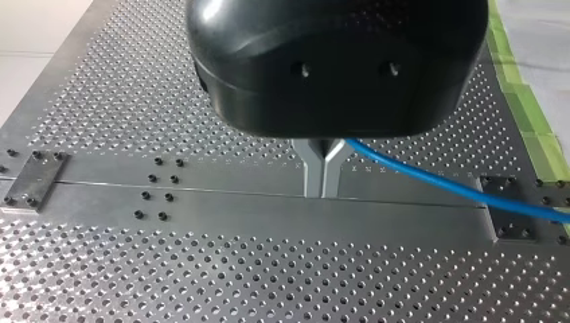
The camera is 44 centimetres above the table.
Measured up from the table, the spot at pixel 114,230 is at 0 centimetres.
